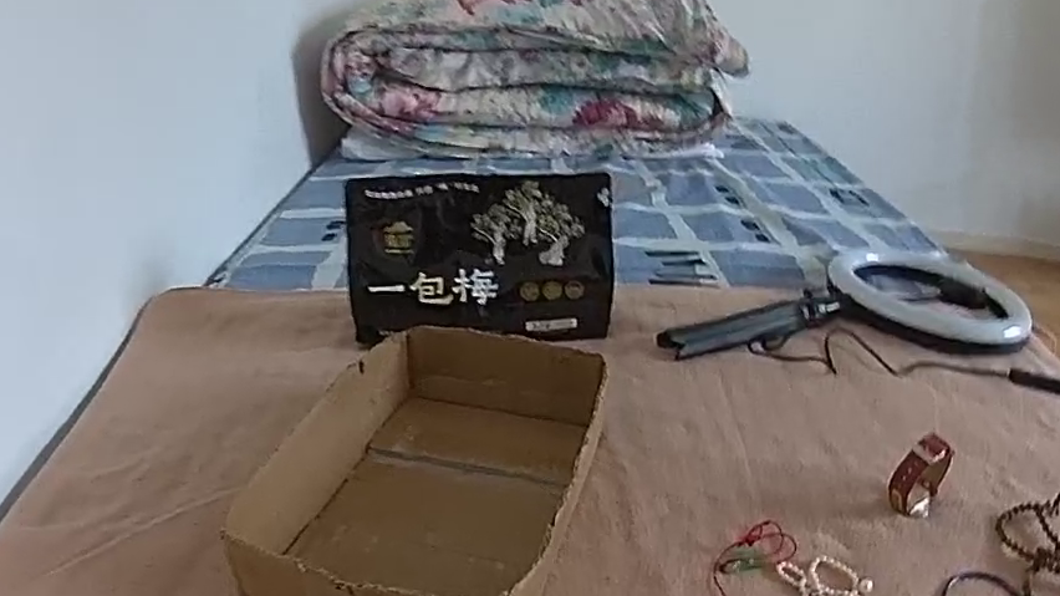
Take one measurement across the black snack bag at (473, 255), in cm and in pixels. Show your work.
Real size ≈ 23.2 cm
Opposite edges: (348, 258), (612, 253)
Apparent size = √((612 − 348)² + (258 − 253)²) = 264 px
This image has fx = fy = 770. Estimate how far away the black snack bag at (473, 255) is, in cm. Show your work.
Distance = focal length × real size / apparent size = 770 × 23.2 / 264 = 67.7 cm
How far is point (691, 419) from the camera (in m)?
0.57
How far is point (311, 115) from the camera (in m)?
1.32
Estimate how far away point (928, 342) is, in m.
0.65
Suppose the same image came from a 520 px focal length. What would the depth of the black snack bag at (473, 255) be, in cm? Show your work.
Distance = focal length × real size / apparent size = 520 × 23.2 / 264 = 45.7 cm
